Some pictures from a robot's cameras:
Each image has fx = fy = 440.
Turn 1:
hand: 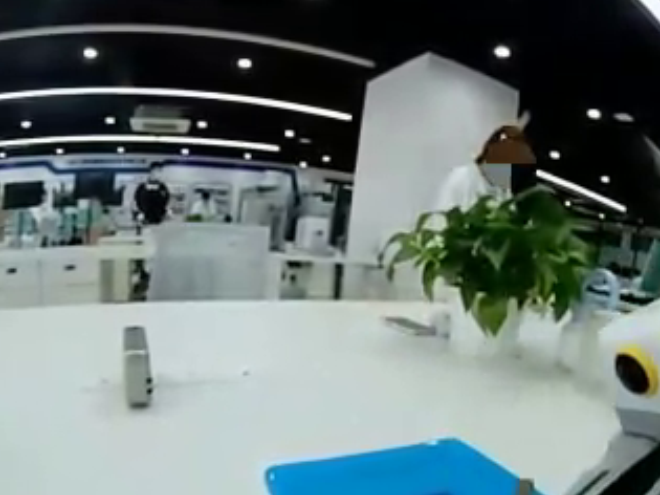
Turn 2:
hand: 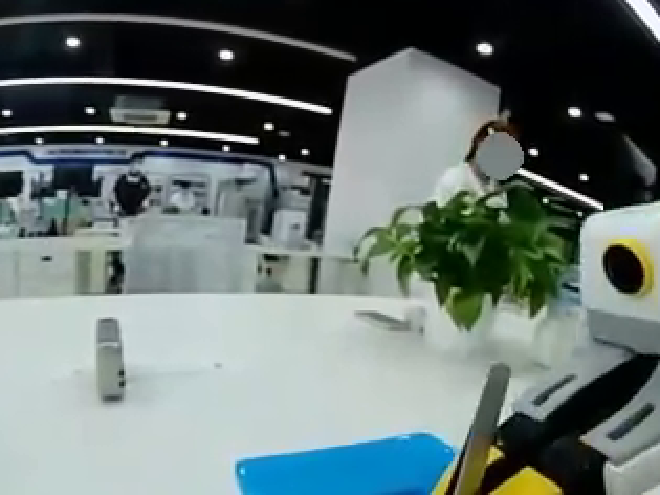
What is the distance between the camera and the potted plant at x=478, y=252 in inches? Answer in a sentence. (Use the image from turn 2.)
I'd estimate 27.3 inches.

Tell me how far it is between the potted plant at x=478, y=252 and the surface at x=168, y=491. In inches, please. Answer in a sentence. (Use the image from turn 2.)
That's roughly 22.7 inches.

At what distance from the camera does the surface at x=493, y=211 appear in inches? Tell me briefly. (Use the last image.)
Roughly 29.5 inches from the viewpoint.

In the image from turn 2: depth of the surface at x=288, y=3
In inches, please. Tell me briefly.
Maybe 119.8 inches.

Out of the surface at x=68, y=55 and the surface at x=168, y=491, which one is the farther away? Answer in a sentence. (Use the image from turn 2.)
The surface at x=68, y=55, it's more distant.

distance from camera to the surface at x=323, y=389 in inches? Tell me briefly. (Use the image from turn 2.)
Approximately 21.7 inches.

